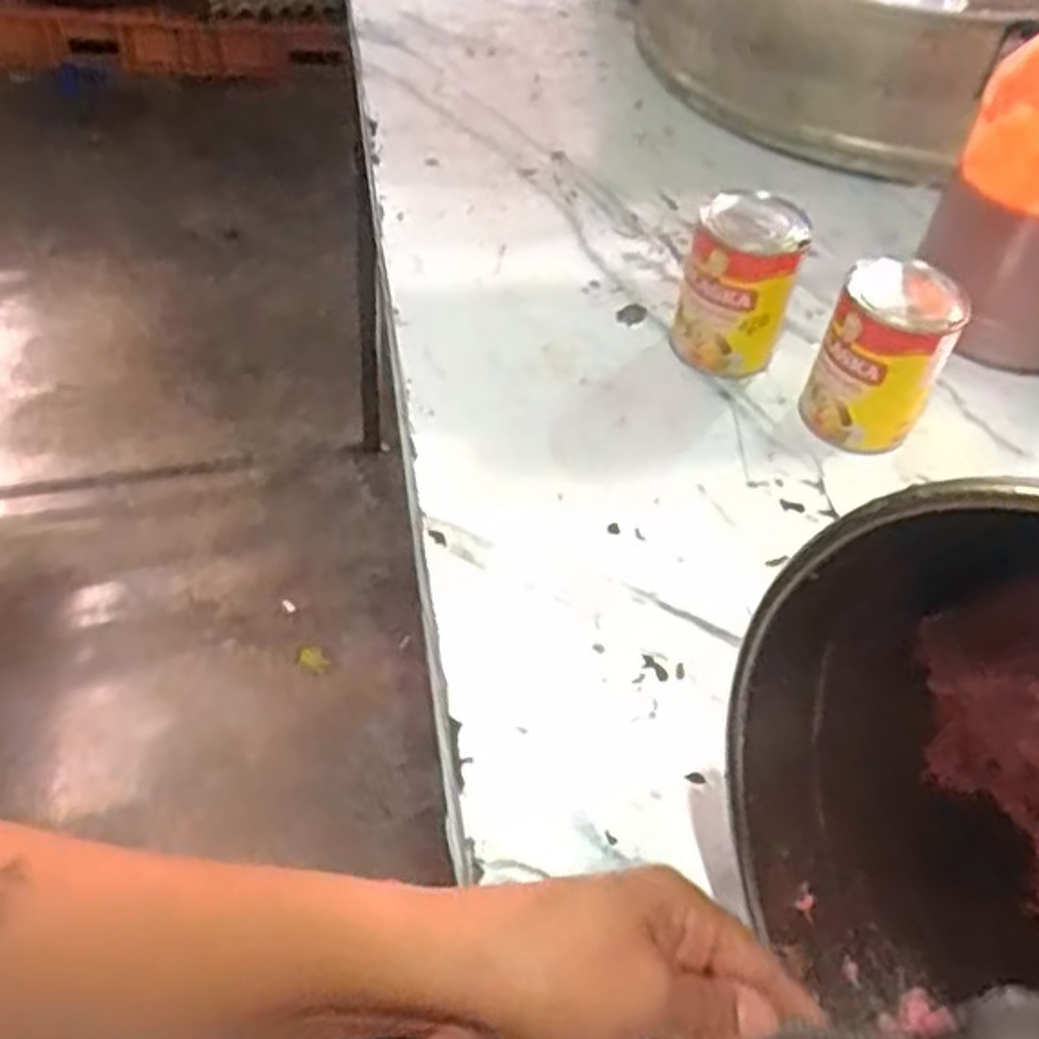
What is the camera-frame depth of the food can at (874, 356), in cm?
64.7
